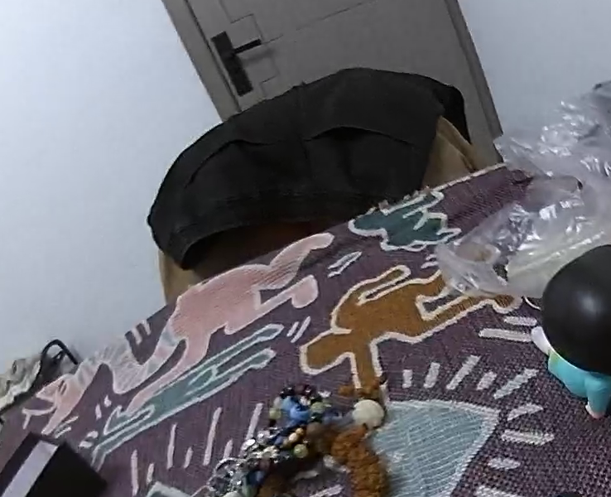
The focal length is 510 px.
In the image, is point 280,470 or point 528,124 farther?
point 528,124

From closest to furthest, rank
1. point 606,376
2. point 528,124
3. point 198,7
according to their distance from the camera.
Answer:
point 606,376 → point 528,124 → point 198,7

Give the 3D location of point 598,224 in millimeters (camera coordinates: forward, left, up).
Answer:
(264, -167, 21)

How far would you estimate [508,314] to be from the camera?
337 mm

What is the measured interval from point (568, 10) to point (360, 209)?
0.75 m

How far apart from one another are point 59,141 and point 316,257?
1.55 meters

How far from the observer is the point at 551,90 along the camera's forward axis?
1241 mm

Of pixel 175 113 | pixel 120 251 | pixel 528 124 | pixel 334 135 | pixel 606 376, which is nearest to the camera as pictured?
pixel 606 376

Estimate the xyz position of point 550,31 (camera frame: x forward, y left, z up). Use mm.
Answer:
(1099, -559, 581)

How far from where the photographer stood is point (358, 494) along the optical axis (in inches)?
9.69

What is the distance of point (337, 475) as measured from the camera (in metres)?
0.29

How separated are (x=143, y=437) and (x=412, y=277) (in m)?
0.29

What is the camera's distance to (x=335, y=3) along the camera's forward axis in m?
1.62

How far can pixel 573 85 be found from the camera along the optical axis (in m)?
1.10

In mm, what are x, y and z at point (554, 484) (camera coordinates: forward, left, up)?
(202, -117, -110)

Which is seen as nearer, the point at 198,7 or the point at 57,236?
the point at 198,7

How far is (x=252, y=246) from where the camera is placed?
79.2 centimetres

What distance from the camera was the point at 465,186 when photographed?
0.53 m

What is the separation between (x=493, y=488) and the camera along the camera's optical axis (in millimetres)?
223

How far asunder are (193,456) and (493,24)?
4.954 feet

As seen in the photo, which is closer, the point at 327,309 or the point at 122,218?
the point at 327,309

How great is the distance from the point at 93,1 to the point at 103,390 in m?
1.53

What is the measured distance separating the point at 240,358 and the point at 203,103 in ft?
4.69
